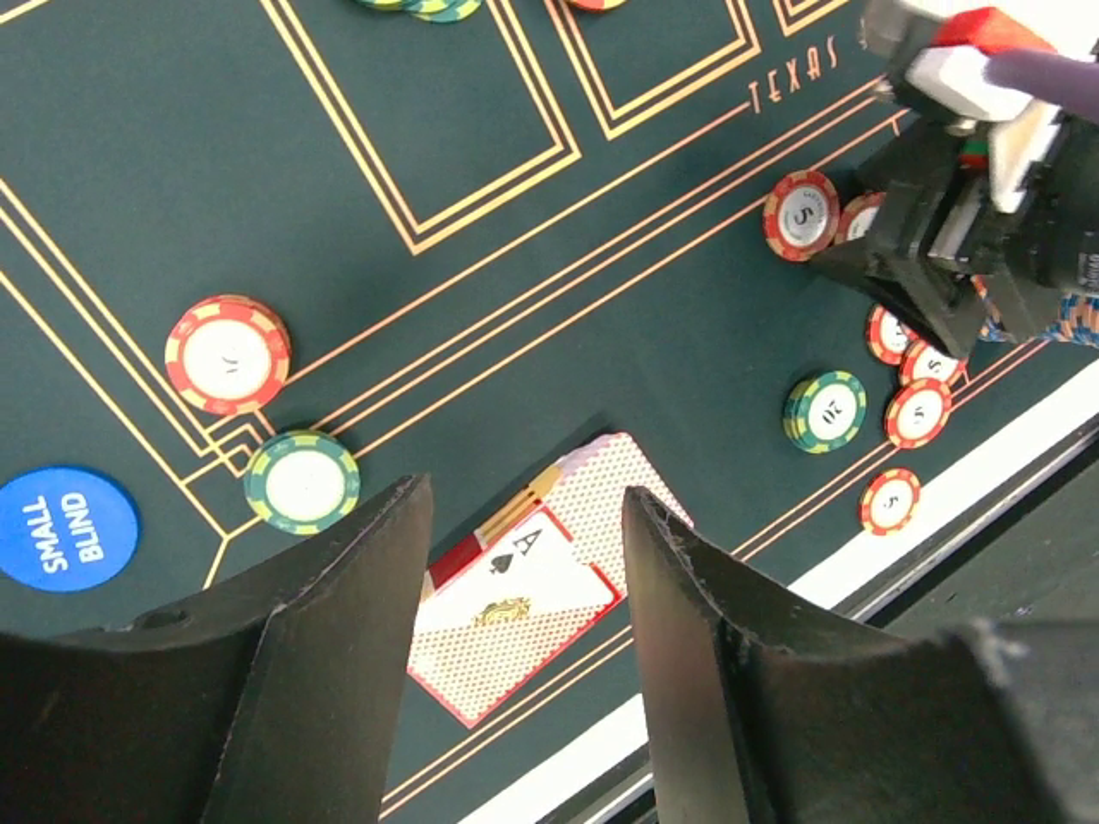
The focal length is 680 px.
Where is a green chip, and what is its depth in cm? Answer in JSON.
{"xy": [303, 472], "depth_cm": 25.3}
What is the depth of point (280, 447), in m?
0.249
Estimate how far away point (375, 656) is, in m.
0.109
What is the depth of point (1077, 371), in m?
0.392
